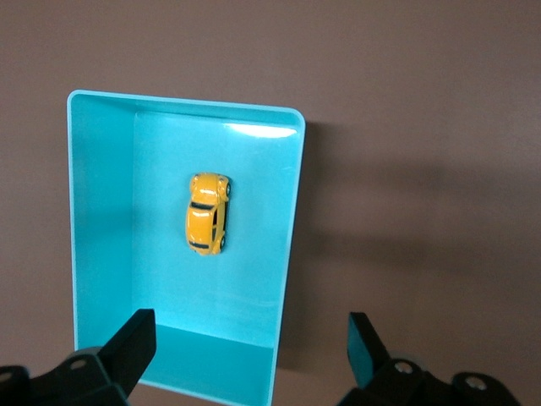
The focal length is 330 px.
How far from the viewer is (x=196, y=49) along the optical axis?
394 millimetres

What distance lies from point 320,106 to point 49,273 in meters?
0.468

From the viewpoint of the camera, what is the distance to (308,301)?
0.430 m

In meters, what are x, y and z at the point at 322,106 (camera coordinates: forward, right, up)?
(0.381, 0.057, 0.116)

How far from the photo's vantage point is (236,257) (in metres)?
0.437

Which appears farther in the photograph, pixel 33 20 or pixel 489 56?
pixel 33 20

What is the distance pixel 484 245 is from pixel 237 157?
31.1cm

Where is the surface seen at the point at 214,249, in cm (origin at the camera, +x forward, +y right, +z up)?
(41.7, -7.5, -5.5)

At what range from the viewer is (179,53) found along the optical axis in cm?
39.8

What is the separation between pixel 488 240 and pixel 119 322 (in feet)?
1.604

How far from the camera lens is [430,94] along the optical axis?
358 mm

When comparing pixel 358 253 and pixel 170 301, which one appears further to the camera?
pixel 170 301

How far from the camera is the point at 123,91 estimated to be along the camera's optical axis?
42.0 centimetres

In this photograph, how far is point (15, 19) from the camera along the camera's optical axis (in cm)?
42.7

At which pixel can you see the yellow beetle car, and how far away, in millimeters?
[208,213], 392 millimeters

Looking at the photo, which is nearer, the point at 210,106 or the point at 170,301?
the point at 210,106

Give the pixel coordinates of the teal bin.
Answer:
(89,221)

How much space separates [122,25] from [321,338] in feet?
1.559

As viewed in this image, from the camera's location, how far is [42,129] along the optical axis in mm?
451
